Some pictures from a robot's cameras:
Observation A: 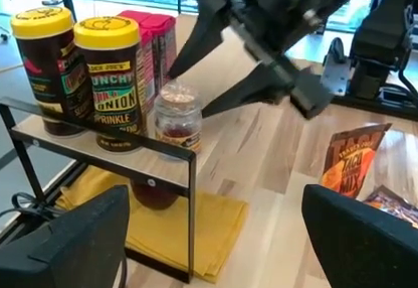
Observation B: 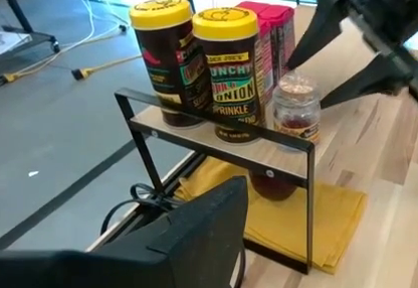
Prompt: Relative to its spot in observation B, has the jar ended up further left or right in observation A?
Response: left

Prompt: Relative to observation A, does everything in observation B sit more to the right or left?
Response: right

